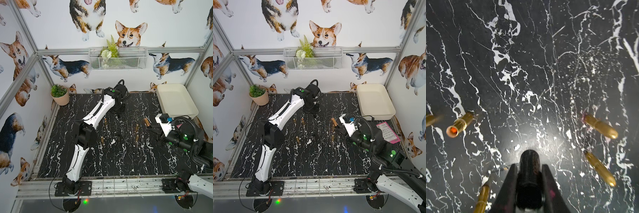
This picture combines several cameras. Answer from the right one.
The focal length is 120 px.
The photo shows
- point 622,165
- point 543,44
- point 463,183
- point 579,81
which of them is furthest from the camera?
point 622,165

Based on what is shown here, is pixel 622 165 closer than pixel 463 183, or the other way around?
pixel 463 183

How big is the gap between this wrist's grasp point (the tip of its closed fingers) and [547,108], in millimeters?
152

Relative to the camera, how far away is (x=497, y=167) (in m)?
0.255

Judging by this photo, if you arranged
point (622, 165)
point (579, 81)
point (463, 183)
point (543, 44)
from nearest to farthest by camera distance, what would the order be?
point (543, 44)
point (579, 81)
point (463, 183)
point (622, 165)

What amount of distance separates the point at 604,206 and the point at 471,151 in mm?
355

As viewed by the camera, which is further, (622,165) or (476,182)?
(622,165)

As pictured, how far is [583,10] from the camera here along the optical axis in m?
0.204

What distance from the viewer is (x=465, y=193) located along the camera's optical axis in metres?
0.261

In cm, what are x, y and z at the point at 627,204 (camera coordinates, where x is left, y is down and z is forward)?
(-25.2, 24.2, 32.2)

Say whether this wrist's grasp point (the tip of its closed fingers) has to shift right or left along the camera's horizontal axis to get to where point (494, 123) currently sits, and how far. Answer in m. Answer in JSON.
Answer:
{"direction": "left", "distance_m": 0.074}

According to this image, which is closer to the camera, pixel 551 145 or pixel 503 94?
pixel 503 94

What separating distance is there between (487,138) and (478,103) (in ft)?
0.223

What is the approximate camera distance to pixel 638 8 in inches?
8.41

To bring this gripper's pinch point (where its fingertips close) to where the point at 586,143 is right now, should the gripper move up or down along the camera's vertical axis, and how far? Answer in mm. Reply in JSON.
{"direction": "down", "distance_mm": 29}

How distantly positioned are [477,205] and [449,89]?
209 millimetres

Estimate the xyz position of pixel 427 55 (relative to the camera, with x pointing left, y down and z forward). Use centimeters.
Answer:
(17.4, -7.9, 19.4)

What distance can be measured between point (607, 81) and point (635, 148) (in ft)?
0.567

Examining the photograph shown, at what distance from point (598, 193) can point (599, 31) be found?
0.345 metres

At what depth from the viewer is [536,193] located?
0.225ft

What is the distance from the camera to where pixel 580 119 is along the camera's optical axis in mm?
251

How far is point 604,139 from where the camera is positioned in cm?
26.9

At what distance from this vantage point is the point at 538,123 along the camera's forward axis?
0.243 m

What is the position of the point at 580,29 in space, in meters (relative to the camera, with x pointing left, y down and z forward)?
(-0.086, -0.130, 0.210)

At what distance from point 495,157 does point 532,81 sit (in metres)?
0.165

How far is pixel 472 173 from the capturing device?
251 mm

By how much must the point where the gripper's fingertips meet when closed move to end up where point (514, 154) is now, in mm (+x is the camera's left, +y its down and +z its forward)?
(37, 47, 156)
